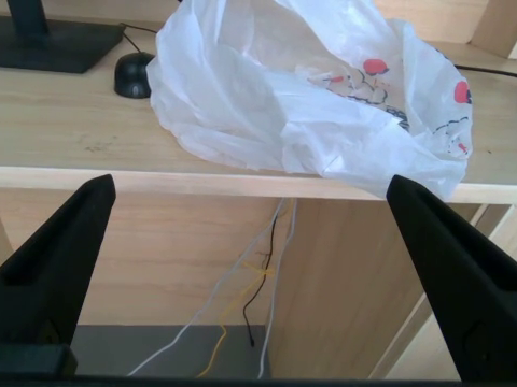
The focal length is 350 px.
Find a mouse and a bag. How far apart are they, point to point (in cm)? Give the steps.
Mouse: pixel (134, 74), depth ≈ 36.3 cm
Bag: pixel (316, 97), depth ≈ 17.8 cm
Gap in the image plane ≈ 16.0 cm
Depth gap = 36.3 - 17.8 = 18.5 cm
Total distance = √(gap in the image plane² + depth gap²) = √(16.0² + 18.5²) = 24.5 cm
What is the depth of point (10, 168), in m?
0.26
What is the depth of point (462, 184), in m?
0.26
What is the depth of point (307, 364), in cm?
74.9
